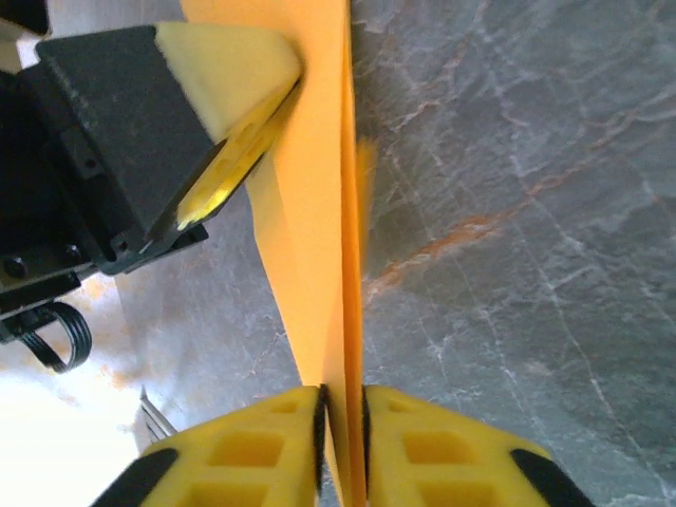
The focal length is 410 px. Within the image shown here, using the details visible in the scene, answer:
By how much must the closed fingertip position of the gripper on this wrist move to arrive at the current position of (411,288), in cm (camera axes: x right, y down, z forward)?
(1.9, -2.4, 2.5)

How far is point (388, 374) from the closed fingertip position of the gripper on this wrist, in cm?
4.5

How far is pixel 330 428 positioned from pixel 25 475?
66.4 cm

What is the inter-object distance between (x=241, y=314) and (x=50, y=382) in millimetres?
502

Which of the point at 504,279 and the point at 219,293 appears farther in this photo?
the point at 219,293

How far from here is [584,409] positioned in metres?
0.087

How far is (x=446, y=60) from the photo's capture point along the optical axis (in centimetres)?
9.3

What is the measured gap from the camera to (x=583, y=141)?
75 mm

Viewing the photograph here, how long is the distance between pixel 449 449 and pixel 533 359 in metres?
0.034

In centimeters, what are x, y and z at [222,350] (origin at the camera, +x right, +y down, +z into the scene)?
(-7.7, 6.4, 26.4)

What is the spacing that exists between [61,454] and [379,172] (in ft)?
2.213

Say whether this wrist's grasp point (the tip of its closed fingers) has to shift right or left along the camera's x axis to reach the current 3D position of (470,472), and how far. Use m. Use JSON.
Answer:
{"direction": "right", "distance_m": 0.018}

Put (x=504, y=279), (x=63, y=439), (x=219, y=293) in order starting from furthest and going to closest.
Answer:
(x=63, y=439) > (x=219, y=293) > (x=504, y=279)

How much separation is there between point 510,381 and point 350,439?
0.042 metres

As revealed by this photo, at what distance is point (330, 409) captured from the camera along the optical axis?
9.4 cm

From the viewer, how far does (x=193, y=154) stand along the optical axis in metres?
0.109

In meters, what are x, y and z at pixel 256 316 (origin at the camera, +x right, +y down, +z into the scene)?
(-0.043, 0.033, 0.208)

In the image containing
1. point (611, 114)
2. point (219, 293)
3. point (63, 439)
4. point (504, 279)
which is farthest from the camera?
point (63, 439)

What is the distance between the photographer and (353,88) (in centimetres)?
11.7

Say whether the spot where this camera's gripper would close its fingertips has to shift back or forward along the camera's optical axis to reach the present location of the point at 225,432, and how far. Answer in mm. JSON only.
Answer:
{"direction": "back", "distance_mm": 23}

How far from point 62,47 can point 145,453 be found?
10.3 cm

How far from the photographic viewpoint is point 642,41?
0.065m

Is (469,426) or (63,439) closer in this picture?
(469,426)

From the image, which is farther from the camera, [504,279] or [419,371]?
[419,371]

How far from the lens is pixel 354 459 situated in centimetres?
8.4

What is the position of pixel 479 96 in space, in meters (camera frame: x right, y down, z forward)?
(0.030, -0.033, 0.089)

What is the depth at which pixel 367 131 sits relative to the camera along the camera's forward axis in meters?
0.117
